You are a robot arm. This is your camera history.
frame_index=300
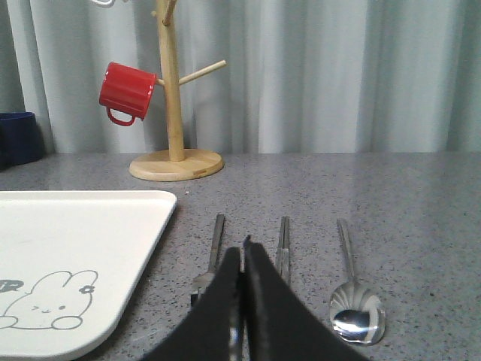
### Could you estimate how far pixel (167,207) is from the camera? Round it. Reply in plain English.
The range from the camera to pixel (167,207) is 44 cm.

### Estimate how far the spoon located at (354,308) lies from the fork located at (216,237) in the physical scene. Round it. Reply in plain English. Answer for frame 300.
Going straight from the fork located at (216,237) to the spoon located at (354,308) covers 16 cm.

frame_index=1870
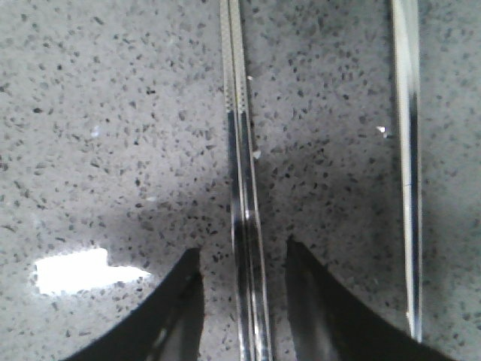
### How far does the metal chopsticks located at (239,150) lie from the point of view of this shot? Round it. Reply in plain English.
Measured from the camera, the metal chopsticks located at (239,150) are 13 cm away.

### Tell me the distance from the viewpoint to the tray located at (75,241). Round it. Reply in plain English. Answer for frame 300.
The tray located at (75,241) has a depth from the camera of 37 cm.

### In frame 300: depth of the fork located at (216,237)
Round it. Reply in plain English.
The picture puts the fork located at (216,237) at a depth of 37 cm.

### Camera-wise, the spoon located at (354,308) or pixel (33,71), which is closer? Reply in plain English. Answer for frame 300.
Of the two, the spoon located at (354,308) and pixel (33,71), the one nearest the camera is the spoon located at (354,308).

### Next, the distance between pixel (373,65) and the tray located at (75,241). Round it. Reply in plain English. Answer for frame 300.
Pixel (373,65) and the tray located at (75,241) sit about 52 cm from each other.

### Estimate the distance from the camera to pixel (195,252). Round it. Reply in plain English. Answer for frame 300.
The camera is separated from pixel (195,252) by 35 cm.

